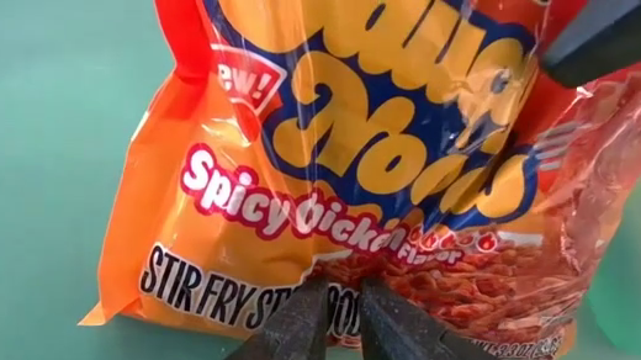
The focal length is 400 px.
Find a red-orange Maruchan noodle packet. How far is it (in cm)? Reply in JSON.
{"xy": [340, 159], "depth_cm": 8.5}
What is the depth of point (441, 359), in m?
0.063
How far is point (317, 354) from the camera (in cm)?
7.9
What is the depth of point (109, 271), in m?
0.095
